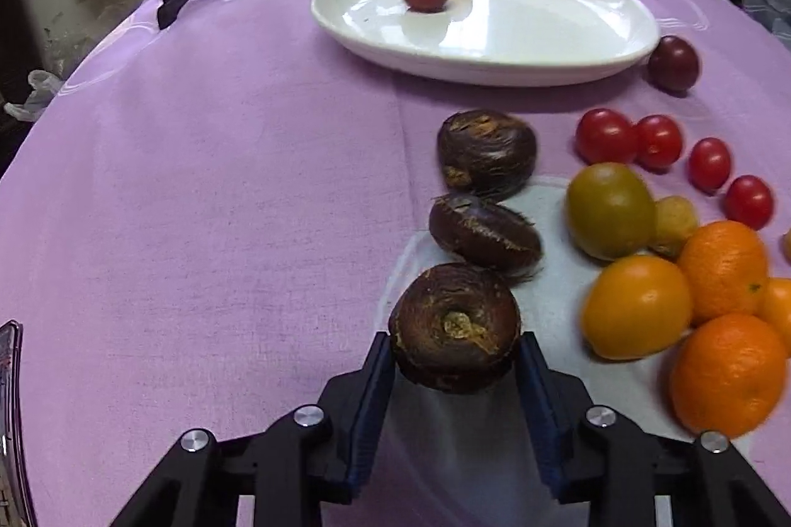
[request] How far from the white oval plate at (534, 19) is the dark brown fruit at (453, 323) (mm)?
[reply] 256 mm.
[request] Camera distance of the dark brown fruit at (453, 323) (mm)?
[reply] 117 mm.
[request] I'd like the distance from the camera to the white oval plate at (534, 19). [mm]
[reply] 261 mm.
[request] The dark brown fruit at (453, 323) width (mm)?
[reply] 40 mm.
